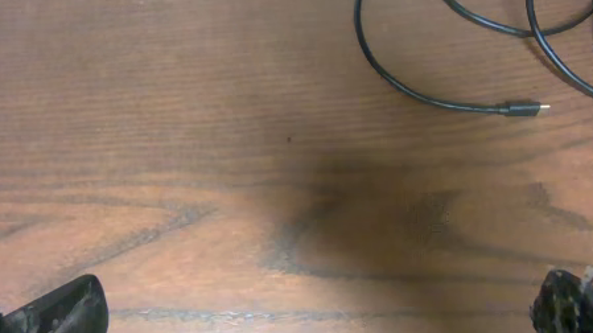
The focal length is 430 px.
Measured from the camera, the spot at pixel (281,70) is 30.4 cm away.
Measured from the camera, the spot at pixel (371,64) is 30.3 cm away.
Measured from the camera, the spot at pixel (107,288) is 26.1 cm away.
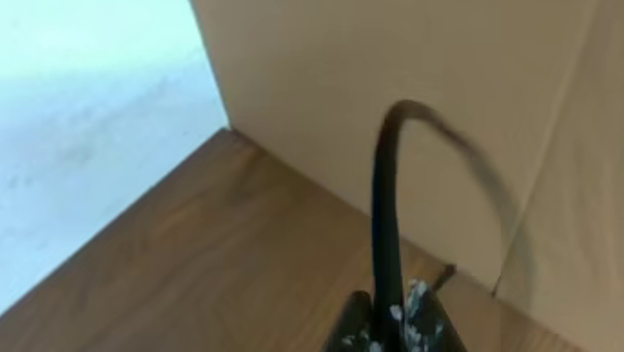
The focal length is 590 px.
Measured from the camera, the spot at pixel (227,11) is 60.8 cm away.
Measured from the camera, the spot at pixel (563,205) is 46.2 cm away.
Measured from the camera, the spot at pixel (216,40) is 67.1 cm away.
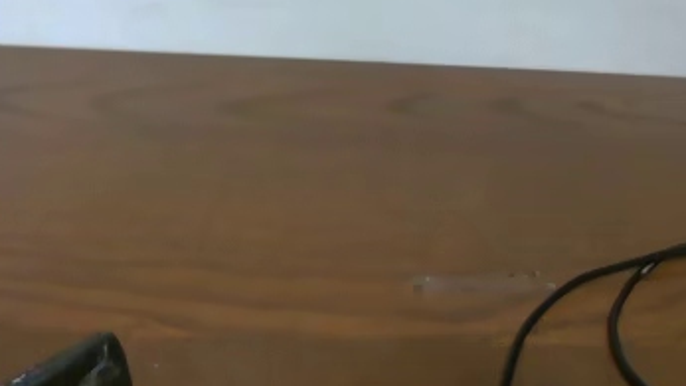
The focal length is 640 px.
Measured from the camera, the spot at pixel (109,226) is 41.0 cm away.
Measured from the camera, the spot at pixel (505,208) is 41.6 cm away.
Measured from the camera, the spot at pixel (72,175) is 45.7 cm away.
